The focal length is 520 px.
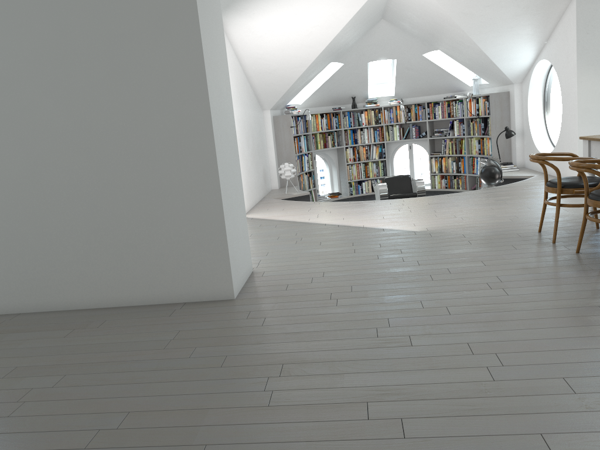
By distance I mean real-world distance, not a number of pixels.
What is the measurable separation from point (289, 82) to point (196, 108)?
5259 millimetres

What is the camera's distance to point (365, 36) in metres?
9.58

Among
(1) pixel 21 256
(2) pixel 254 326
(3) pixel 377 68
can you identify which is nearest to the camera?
(2) pixel 254 326

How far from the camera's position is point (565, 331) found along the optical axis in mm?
2700

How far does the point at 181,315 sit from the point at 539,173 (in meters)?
6.81

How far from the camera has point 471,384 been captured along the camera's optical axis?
89.8 inches

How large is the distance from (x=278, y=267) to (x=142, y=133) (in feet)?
5.30

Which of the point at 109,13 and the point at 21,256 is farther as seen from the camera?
the point at 21,256

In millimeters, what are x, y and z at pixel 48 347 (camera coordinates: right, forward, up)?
(-1549, 3205, -850)

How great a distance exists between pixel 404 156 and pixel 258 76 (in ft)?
91.0

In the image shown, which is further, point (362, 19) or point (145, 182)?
point (362, 19)

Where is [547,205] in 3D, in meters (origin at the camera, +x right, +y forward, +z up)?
(2.77, 5.82, 0.04)

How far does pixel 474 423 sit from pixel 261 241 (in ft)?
12.2

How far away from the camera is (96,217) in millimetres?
3736

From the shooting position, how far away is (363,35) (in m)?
9.46

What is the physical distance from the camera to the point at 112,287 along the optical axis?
12.5 feet

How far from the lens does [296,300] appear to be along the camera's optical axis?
141 inches

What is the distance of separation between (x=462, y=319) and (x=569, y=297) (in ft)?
2.38

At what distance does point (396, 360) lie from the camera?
2577 millimetres

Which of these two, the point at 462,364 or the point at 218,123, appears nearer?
the point at 462,364

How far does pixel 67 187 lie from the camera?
372 centimetres

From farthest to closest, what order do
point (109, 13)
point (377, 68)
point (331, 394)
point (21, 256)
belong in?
point (377, 68), point (21, 256), point (109, 13), point (331, 394)

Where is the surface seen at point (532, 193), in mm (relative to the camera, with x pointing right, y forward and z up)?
(3005, 6702, 211)
